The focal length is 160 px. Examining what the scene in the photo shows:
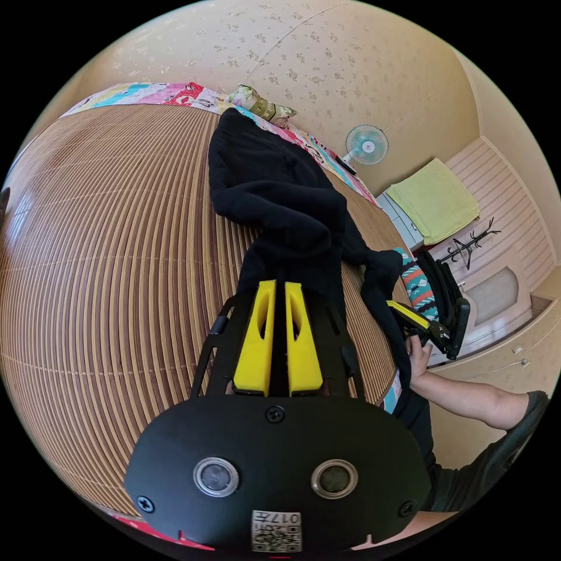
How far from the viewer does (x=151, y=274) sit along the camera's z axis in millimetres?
128

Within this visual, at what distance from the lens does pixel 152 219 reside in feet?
0.486

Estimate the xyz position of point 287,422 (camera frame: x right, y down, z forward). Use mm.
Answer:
(2, 45, 43)

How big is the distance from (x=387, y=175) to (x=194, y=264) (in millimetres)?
2598

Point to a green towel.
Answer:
[435, 199]

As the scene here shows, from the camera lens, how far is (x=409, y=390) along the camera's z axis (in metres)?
0.272

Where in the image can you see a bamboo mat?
(116, 234)

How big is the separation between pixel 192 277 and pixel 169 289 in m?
0.027

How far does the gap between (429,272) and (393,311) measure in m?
0.512

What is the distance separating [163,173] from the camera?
0.180 metres

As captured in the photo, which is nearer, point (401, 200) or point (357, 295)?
point (357, 295)

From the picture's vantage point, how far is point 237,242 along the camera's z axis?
20.3 cm

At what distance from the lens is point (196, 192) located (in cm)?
20.1

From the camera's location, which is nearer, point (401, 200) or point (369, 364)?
point (369, 364)

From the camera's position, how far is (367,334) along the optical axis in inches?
11.00

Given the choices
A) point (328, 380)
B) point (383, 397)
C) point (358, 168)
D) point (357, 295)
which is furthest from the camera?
point (358, 168)

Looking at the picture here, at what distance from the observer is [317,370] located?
6.7cm

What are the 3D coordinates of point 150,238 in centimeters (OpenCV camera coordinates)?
(-14.1, -5.2, 14.0)

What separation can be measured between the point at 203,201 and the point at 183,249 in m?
0.090

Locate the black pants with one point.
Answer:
(274, 181)
